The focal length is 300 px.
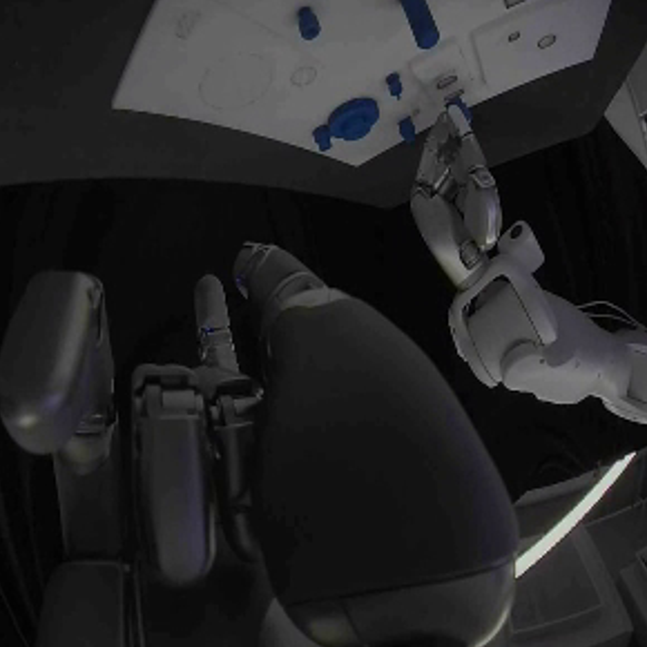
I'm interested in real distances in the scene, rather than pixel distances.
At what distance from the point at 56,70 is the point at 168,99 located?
0.094m

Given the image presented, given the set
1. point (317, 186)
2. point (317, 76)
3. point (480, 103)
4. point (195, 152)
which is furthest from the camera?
point (317, 186)

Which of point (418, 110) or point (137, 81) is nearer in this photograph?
point (137, 81)

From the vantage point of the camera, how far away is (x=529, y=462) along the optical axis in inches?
45.14

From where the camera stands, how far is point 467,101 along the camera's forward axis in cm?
35.2

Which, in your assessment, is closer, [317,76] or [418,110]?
[317,76]

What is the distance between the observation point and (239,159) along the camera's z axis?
1.177 ft

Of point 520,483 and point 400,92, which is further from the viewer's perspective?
point 520,483

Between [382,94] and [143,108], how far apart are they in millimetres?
251

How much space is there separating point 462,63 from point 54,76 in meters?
0.369

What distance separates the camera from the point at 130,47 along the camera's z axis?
144 millimetres

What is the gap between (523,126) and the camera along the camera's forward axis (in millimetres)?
486

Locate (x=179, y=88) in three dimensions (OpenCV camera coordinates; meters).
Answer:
(-0.111, -0.155, 0.196)

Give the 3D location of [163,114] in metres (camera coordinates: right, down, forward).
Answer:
(-0.136, -0.151, 0.217)

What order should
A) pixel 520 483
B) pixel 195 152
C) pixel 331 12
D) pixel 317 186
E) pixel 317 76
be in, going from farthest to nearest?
1. pixel 520 483
2. pixel 317 186
3. pixel 195 152
4. pixel 317 76
5. pixel 331 12

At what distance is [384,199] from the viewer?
2.532ft

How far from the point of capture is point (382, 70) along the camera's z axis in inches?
10.33

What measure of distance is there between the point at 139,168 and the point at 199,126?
3.22 inches

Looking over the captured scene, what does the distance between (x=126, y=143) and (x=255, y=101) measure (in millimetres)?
130

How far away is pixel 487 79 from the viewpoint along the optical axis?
0.302m

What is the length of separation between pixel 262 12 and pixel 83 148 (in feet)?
0.622

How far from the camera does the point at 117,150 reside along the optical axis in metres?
0.229

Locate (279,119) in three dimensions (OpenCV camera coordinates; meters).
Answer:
(-0.044, -0.179, 0.298)
